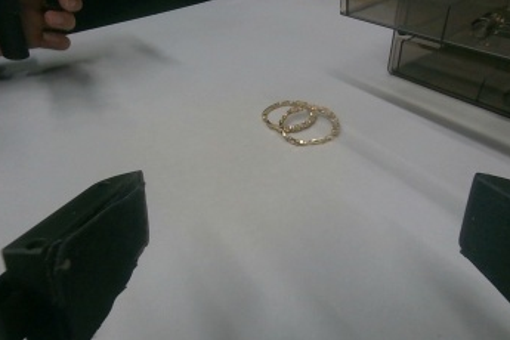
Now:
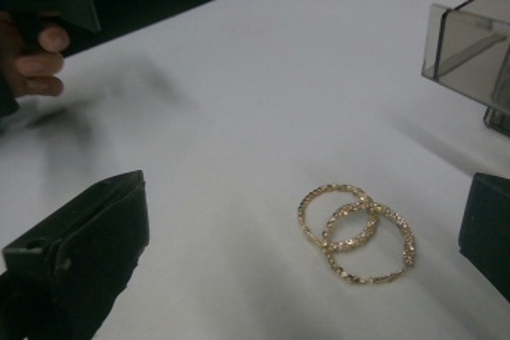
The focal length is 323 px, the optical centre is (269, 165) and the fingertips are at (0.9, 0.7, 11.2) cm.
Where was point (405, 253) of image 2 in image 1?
[332, 129]
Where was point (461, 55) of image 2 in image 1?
[365, 4]
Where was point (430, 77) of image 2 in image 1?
[344, 14]
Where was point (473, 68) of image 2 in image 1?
[375, 10]
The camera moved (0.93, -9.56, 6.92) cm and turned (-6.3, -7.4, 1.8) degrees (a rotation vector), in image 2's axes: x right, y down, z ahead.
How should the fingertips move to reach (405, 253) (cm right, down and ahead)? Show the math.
In image 1: (332, 129)
Lens distortion: small
With the camera's turn undone = (332, 129) rotated by (6.3, 7.4, -1.8) degrees = (377, 88)
Disparity in y = 88 − 253 = -165 px
Pixels from centre = 88 − 165 = -77 px
Depth = (focal length × move down − pixels from centre × move ahead) / disparity = (323 × (-9.56) − (-77) × 6.92) / (-165) = (-3087.88 − (-532.84)) / (-165) = -2555.04 / (-165) = 15.5 cm
Right of the camera = (x − centre x) × depth / focal length = (405 − 269) × 15.5 / 323 = 6.5 cm
Down from the camera = (y − centre y) × depth / focal length = (253 − 165) × 15.5 / 323 = 4.2 cm
From the fingertips = (right, down, depth) − fingertips = (6.5, 4.2, 15.5) − (0.9, 0.7, 11.2) = (5.6, 3.5, 4.3) cm
If I closed now, would that point be between the fingertips? no
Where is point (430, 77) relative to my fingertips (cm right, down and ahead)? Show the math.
In image 1: (344, 14)
Lens distortion: small
With the camera's turn undone = (344, 14) rotated by (6.3, 7.4, -1.8) degrees = (390, -42)
Disparity in y = -42 − 77 = -119 px
Pixels from centre = -42 − 165 = -207 px
Depth = (focal length × move down − pixels from centre × move ahead) / disparity = (323 × (-9.56) − (-207) × 6.92) / (-119) = (-3087.88 − (-1432.44)) / (-119) = -1655.44 / (-119) = 13.9 cm
Right of the camera = (x − centre x) × depth / focal length = (430 − 269) × 13.9 / 323 = 6.9 cm
Down from the camera = (y − centre y) × depth / focal length = (77 − 165) × 13.9 / 323 = -3.8 cm
From the fingertips = (right, down, depth) − fingertips = (6.9, -3.8, 13.9) − (0.9, 0.7, 11.2) = (6.0, -4.5, 2.7) cm
If I closed now, would that point be between the fingertips? no
